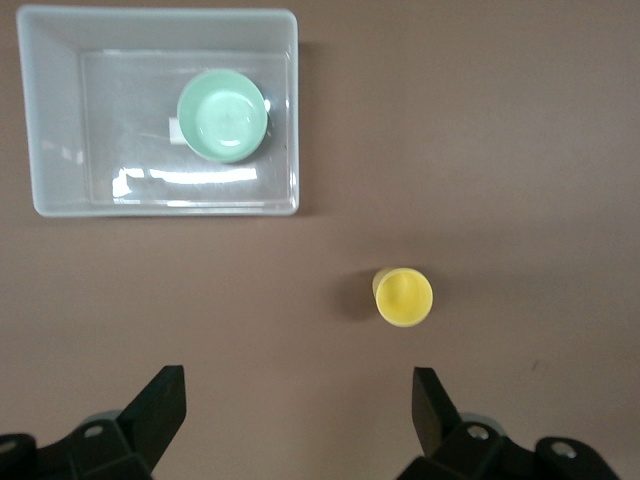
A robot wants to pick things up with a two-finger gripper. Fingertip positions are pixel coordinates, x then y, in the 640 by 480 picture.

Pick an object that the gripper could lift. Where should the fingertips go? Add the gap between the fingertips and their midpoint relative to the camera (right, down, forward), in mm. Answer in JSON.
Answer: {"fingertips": [[375, 312], [417, 267]], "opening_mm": 90, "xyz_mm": [107, 67, 566]}

